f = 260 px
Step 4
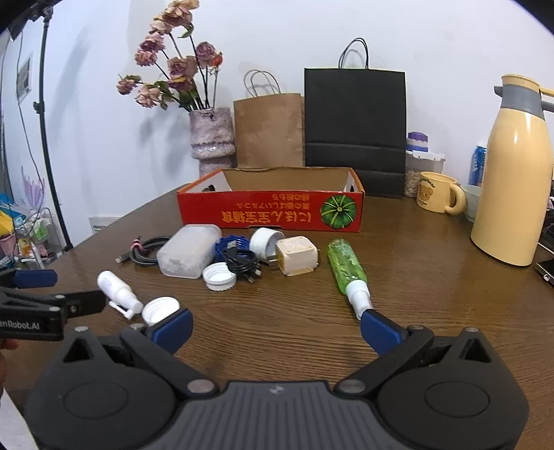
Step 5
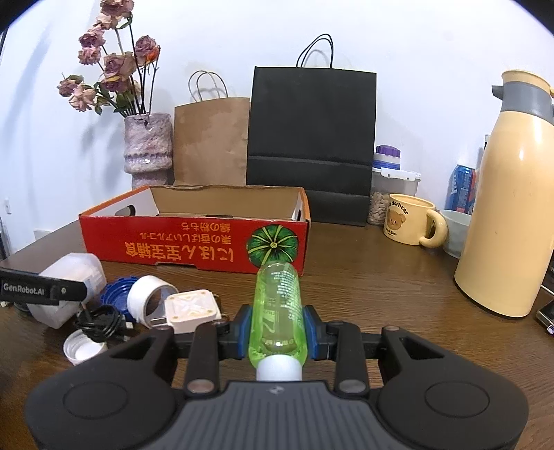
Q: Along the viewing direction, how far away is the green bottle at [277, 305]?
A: 12.8 centimeters.
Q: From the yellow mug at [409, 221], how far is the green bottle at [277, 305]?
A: 37.4 centimeters.
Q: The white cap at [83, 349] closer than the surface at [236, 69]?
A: Yes.
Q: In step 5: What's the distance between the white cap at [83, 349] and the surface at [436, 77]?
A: 80.3 centimeters.
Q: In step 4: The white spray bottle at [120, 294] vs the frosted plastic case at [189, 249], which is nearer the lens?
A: The white spray bottle.
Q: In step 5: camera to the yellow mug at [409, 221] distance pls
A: 41.1 centimeters.
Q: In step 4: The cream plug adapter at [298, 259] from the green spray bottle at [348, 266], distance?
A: 6.2 centimeters.
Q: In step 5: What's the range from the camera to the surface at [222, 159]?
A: 54.4 centimeters.
